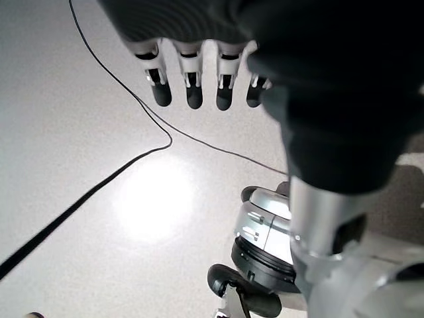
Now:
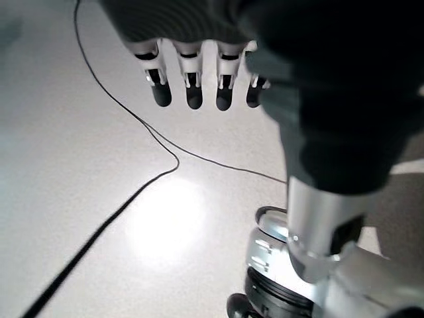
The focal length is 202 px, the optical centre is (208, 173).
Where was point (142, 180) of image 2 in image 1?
[131, 154]
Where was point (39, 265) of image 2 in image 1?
[24, 232]
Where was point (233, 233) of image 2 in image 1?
[218, 210]
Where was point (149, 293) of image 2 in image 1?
[135, 261]
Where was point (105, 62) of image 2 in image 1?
[97, 30]
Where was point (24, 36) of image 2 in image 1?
out of view
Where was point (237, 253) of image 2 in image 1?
[221, 228]
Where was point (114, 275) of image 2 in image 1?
[100, 244]
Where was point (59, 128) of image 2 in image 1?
[47, 95]
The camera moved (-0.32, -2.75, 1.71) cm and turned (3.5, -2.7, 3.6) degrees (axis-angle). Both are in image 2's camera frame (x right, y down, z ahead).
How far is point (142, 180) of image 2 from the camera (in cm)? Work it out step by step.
Same point in image 1: (131, 154)
Lens distortion: small
With the camera's turn undone = (131, 154) rotated by (-3.5, 2.7, -3.6) degrees = (141, 171)
Shift in y = 171 - 180 = -9 px, too small to triangulate
Depth ≈ 64.5 cm
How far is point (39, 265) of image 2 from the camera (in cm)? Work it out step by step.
Same point in image 1: (24, 232)
Lens distortion: small
With the camera's turn undone = (24, 232) rotated by (-3.5, 2.7, -3.6) degrees = (41, 254)
Shift in y = 254 - 265 = -11 px
Pixels from centre = 254 - 173 = 81 px
Depth = (focal length × move down - pixels from centre × move ahead) / shift = (202 × (-2.75) - 81 × 1.71) / (-11) = (-555.5 - 138.51) / (-11) = -694.01 / (-11) = 63.1 cm
